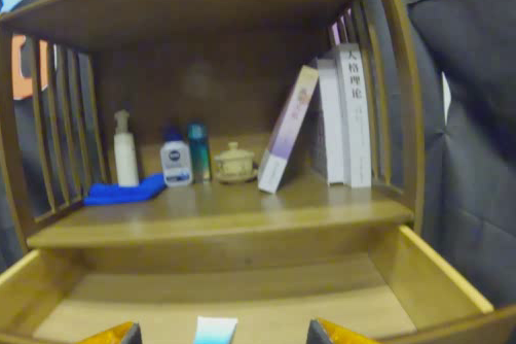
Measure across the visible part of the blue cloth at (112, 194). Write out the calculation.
Real size ≈ 16.2 cm
Edges: (83, 199), (165, 185)
Apparent size = √((165 − 83)² + (199 − 185)²) = 83 px
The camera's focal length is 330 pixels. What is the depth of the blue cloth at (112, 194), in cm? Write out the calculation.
Distance from the camera = focal length × real size ÷ apparent size = 330 × 16.2 ÷ 83 = 64.4 cm
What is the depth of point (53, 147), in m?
0.573
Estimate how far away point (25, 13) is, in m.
0.349
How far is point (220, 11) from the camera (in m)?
0.502
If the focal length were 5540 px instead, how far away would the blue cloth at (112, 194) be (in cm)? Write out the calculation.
Distance from the camera = focal length × real size ÷ apparent size = 5540 × 16.2 ÷ 83 = 1081.3 cm
